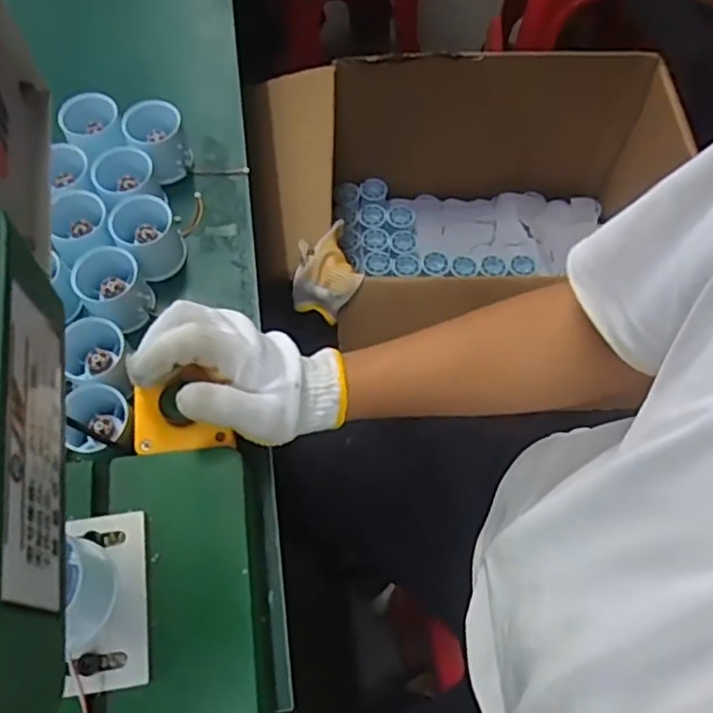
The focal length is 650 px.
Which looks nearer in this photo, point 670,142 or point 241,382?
point 241,382

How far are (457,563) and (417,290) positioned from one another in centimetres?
40.5

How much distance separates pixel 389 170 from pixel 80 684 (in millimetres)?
1194

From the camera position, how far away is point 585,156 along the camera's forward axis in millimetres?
1336

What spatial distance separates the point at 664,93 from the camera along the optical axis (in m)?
1.162

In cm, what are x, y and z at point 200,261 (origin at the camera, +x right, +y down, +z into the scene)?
(-13.8, -8.4, 57.5)

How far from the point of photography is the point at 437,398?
0.500 meters

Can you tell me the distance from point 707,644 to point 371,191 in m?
1.208

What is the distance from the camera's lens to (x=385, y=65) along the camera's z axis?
112.2cm

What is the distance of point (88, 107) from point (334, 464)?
1.328 ft

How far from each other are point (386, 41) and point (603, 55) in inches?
33.65

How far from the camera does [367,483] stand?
0.635 metres

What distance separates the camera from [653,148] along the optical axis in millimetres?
1278

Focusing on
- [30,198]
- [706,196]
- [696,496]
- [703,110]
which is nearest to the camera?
[30,198]

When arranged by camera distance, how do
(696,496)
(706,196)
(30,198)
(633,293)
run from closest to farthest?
(30,198), (696,496), (706,196), (633,293)

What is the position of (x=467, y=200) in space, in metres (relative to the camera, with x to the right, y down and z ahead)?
(0.242, -0.341, 1.445)

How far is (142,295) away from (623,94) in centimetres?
100.9

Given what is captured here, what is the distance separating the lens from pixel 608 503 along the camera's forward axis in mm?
342

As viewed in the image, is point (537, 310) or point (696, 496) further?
point (537, 310)

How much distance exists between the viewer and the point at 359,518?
2.117 ft

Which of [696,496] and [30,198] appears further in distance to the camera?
[696,496]

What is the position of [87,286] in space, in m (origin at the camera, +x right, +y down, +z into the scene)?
(-0.226, -0.058, 0.540)

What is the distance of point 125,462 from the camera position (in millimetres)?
428
